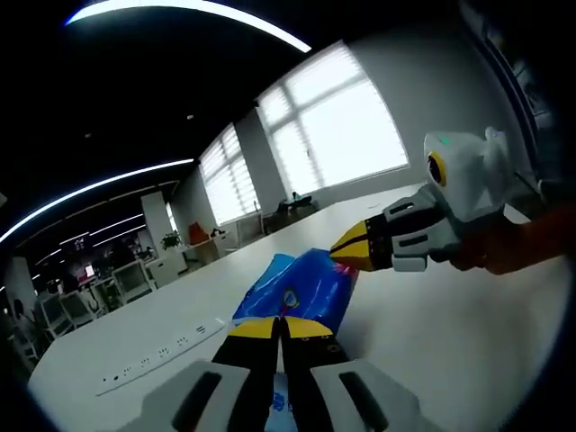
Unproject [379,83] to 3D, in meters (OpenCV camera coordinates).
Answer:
(1.028, -1.589, 1.448)

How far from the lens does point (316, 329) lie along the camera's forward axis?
0.089m

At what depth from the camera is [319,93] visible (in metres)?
1.975

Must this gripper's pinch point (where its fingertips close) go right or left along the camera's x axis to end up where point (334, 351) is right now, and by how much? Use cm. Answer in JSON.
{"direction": "right", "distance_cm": 2.4}

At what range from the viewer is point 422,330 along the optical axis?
0.138 m

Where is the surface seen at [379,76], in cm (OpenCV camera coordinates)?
(103.3, -166.6, 141.0)

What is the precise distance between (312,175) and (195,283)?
216.7 centimetres

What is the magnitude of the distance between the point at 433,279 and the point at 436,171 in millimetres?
174

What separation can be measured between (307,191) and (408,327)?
2522 mm

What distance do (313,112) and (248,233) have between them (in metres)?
1.866

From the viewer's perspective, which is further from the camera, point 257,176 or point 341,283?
point 257,176

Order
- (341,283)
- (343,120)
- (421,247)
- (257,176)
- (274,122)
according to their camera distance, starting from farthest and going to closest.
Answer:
(257,176) → (274,122) → (343,120) → (341,283) → (421,247)

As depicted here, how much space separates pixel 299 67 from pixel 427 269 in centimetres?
292.6

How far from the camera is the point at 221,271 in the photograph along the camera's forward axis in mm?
683

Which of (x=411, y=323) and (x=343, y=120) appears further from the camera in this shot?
(x=343, y=120)

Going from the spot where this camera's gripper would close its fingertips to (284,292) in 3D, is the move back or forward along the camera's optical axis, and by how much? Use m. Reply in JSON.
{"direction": "forward", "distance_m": 0.040}

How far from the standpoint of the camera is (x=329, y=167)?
226.4cm

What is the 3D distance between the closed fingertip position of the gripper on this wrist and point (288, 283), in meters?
0.048

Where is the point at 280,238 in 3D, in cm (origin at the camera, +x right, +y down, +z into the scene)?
(-2.7, 5.4, 93.6)

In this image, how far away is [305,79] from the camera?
201.1cm

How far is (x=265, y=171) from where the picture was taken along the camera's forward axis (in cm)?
292.6

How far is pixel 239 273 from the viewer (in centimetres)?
58.8

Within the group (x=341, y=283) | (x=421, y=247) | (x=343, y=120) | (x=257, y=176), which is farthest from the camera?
(x=257, y=176)

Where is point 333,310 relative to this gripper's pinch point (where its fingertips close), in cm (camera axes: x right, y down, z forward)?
(4.5, 2.2, 2.9)

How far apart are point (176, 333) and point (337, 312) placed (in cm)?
31.9

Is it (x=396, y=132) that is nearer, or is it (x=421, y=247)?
(x=421, y=247)

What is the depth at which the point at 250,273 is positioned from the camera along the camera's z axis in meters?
0.550
